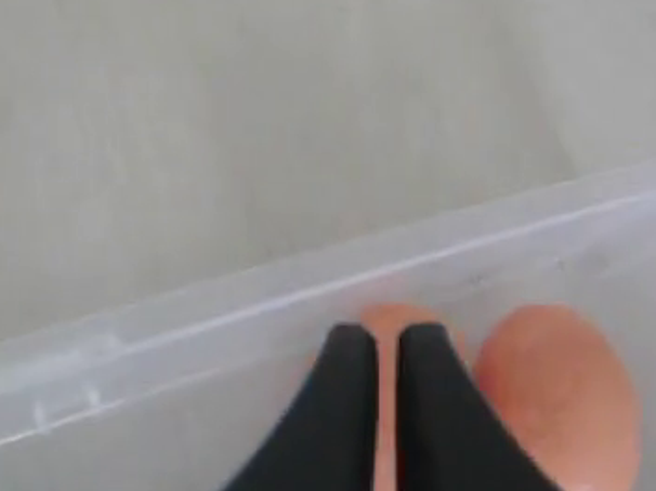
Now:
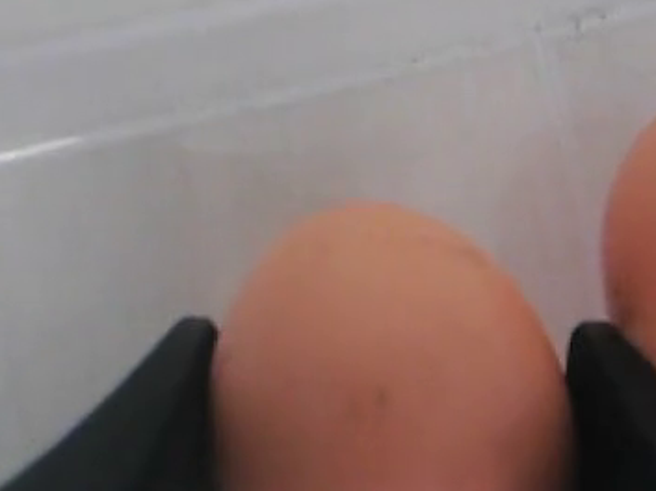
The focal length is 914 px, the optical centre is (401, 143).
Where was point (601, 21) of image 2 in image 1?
[484, 283]
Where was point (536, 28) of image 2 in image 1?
[450, 289]
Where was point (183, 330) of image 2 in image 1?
on the gripper
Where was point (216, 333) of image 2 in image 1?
on the gripper
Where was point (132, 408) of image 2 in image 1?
on the gripper
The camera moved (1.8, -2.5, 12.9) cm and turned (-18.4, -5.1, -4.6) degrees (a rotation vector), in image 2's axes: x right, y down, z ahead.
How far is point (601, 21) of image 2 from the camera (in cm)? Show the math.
Same point in image 1: (484, 283)
Lens distortion: small
Without the rotation = (484, 283) rotated by (18.4, 5.1, 4.6) degrees = (568, -3)
Disparity in x = 568 - 601 = -33 px
Pixels from centre = 568 - 401 = 167 px
Depth = (focal length × move right - pixels from centre × move ahead) / disparity = (914 × 1.8 - 167 × 12.9) / (-33) = (1645.2 - 2154.3) / (-33) = -509.1 / (-33) = 15.4 cm
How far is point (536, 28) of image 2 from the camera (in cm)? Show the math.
Same point in image 1: (450, 289)
Lens distortion: small
Without the rotation = (450, 289) rotated by (18.4, 5.1, 4.6) degrees = (533, 0)
Disparity in y = 0 - 28 = -28 px
Pixels from centre = 0 - 143 = -143 px
Depth = (focal length × move down - pixels from centre × move ahead) / disparity = (914 × (-2.5) - (-143) × 12.9) / (-28) = (-2285 - (-1844.7)) / (-28) = -440.3 / (-28) = 15.7 cm
